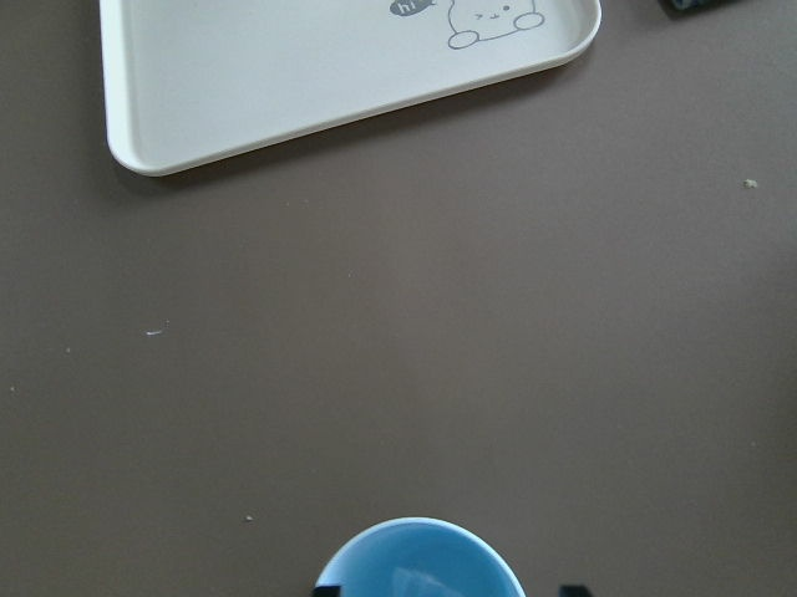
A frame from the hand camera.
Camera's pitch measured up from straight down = 19 deg
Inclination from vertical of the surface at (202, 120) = 90 deg
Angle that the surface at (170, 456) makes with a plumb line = 90 deg
